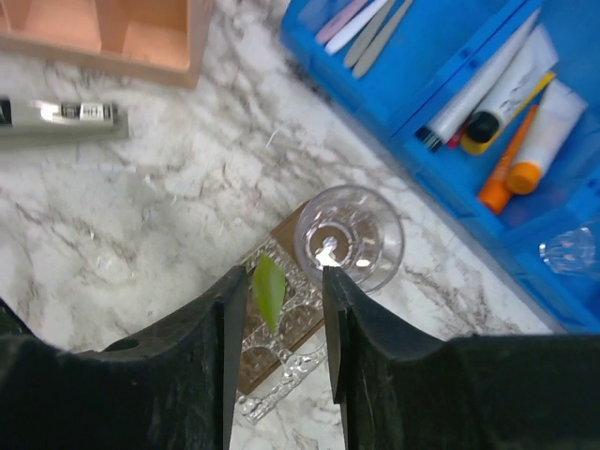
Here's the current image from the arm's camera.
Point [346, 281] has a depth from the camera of 12.0 centimeters.
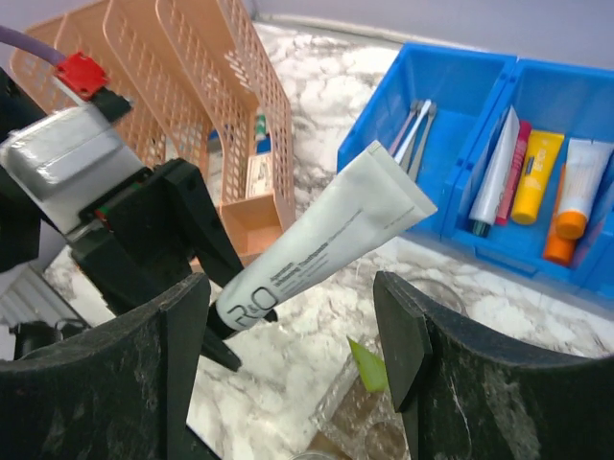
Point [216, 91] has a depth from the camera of 59.9 centimeters.
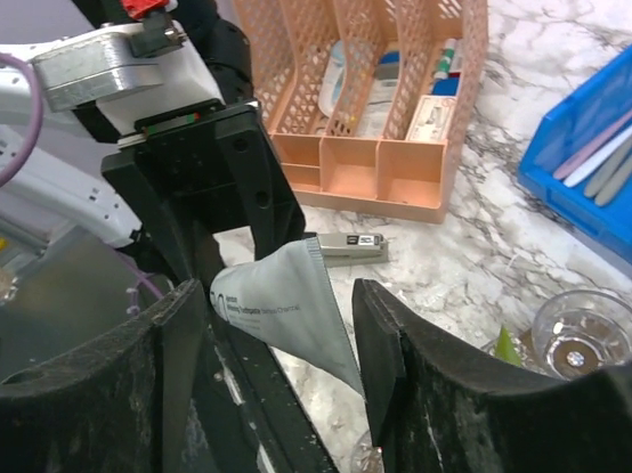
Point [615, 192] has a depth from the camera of 51.6 centimeters.
